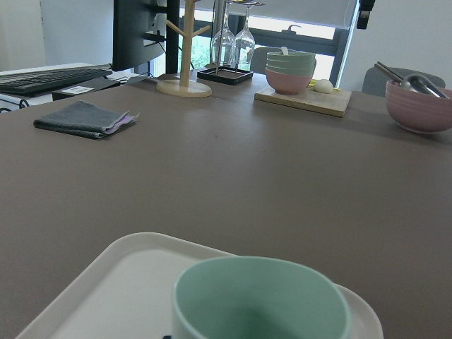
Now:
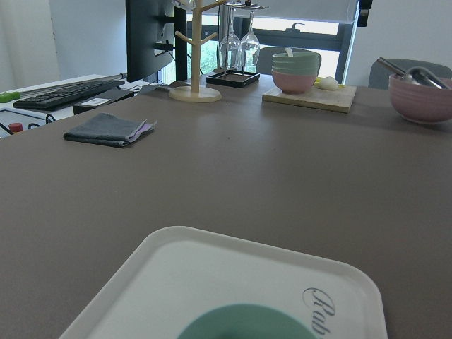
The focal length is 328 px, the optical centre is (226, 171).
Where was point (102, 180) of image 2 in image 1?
[69, 174]
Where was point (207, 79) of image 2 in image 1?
[198, 74]
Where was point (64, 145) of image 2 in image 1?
[33, 133]
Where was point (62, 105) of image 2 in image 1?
[42, 92]
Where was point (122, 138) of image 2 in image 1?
[99, 129]
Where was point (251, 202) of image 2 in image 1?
[236, 207]
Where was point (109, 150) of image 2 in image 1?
[83, 142]
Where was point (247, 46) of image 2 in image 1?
[241, 42]
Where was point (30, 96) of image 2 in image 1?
[9, 80]
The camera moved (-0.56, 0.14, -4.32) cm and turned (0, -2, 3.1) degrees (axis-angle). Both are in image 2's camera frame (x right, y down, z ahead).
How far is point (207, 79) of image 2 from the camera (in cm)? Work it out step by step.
Match in image 1: (198, 74)
Lens distortion: small
Without the rotation = (198, 74) rotated by (0, 2, -3.1) degrees = (204, 76)
Parallax in x = 204 - 207 = -3 px, too small to triangulate
Depth ~ 107.2 cm
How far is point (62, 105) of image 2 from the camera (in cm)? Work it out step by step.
Match in image 1: (42, 92)
Lens distortion: small
Without the rotation = (42, 92) rotated by (0, 2, -3.1) degrees = (53, 103)
Parallax in x = 53 - 62 = -9 px, too small to triangulate
Depth ~ 106.7 cm
